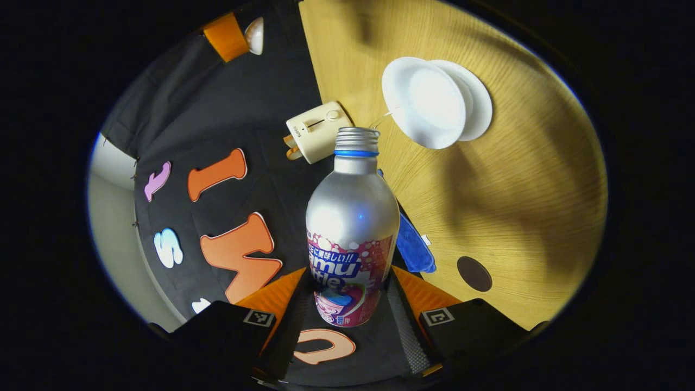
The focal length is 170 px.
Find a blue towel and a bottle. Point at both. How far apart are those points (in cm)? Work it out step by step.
Blue towel: pixel (418, 257), depth ~ 41.0 cm
Bottle: pixel (353, 218), depth ~ 8.8 cm
Difference across the image ~ 25.1 cm
Depth difference = 41.0 - 8.8 = 32.2 cm
Distance = sqrt(difference across the image**2 + depth difference**2) = sqrt(25.1**2 + 32.2**2) = 40.8 cm
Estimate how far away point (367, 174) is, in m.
0.096
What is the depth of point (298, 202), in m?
0.562
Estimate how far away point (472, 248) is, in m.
0.210
